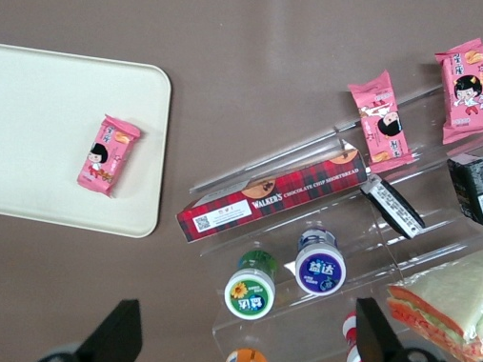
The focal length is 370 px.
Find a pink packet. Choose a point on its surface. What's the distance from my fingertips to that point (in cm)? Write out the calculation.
Where the fingertips would meet: pixel (251, 302), depth ≈ 15.5 cm
Pink packet: pixel (464, 63), depth ≈ 45.1 cm
Ahead = object depth - fingertip depth = 45.1 - 15.5 = 29.6 cm
Right of the fingertips ≈ 24.5 cm
Down from the fingertips ≈ -19.3 cm
Straight-line distance = √(ahead² + right² + down²) = √(29.6² + 24.5² + (-19.3)²) = 43.0 cm
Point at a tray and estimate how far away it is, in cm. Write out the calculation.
Position in the image: (38, 104)
Edge pixels: (48, 222), (72, 54)
Size in the image = √((72 - 48)² + (222 - 54)²) = 170 px
Real size ≈ 27.0 cm
Distance from the camera = focal length × real size / size in the image = 370 × 27.0 / 170 = 58.8 cm
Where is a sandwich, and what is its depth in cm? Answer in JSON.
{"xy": [462, 303], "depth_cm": 32.9}
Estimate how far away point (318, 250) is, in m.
0.395
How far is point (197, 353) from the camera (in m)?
0.607
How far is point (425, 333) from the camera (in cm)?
36.0
